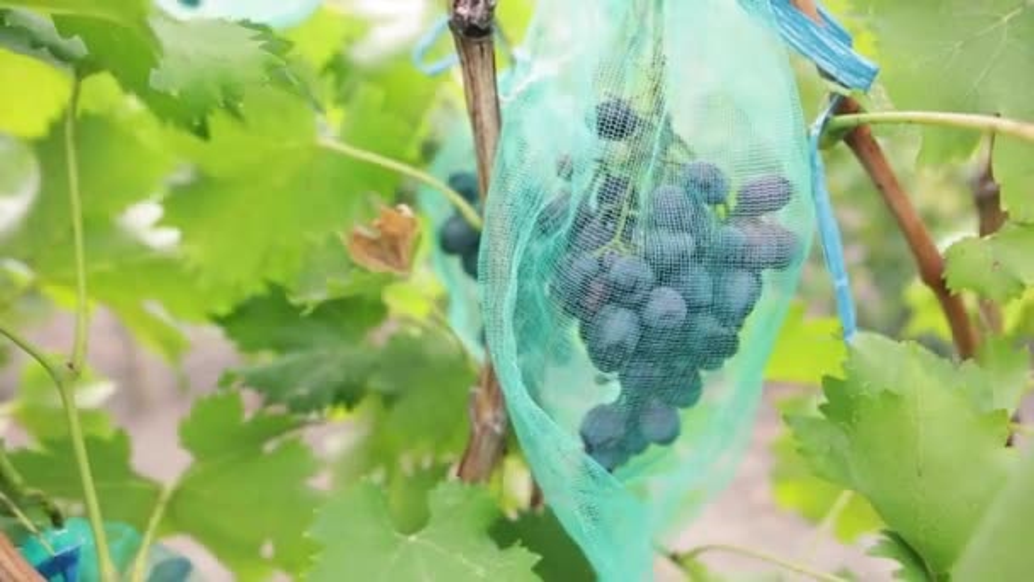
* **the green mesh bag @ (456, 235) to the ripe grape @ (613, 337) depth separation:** 18.4 centimeters
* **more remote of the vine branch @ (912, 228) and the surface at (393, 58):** The surface at (393, 58)
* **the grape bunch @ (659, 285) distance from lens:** 80.0 centimeters
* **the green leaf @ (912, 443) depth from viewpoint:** 78.7 centimeters
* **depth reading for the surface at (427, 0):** 125.8 centimeters
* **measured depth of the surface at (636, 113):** 81.3 centimeters
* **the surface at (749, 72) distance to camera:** 82.8 centimeters
